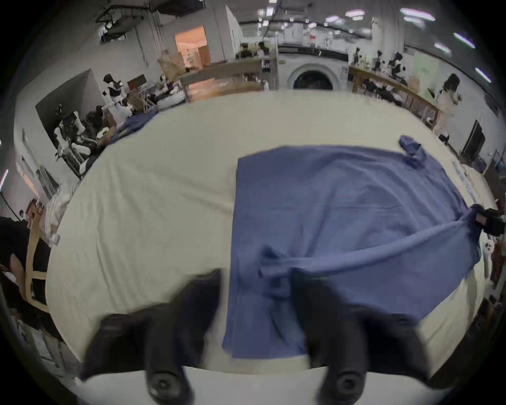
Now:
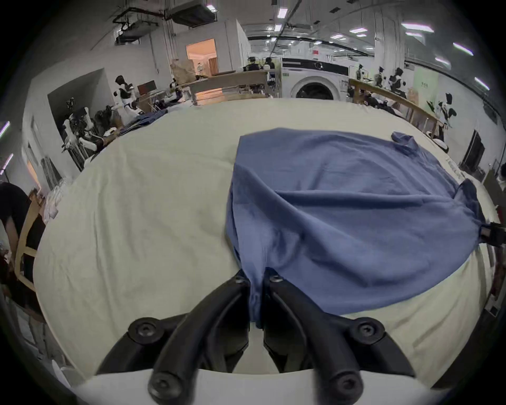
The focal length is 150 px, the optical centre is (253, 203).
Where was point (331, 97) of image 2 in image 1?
[330, 86]
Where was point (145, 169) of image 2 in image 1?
[139, 199]
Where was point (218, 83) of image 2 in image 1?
[210, 75]
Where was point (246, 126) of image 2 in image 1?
[243, 137]
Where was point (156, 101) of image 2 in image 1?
[147, 95]
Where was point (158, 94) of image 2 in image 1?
[149, 88]
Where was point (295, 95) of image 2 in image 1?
[293, 85]
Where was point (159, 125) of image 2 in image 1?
[150, 132]
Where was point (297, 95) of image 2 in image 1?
[294, 84]
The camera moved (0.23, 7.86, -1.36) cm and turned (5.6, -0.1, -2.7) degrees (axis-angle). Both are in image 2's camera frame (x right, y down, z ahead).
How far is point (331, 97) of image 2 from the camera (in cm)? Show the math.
Match in image 1: (330, 86)
Lens distortion: too large to triangulate
Depth by eye: about 97.6 cm
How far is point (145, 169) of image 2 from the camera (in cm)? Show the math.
Match in image 1: (139, 199)
Lens distortion: too large to triangulate
Depth by eye: about 26.8 cm
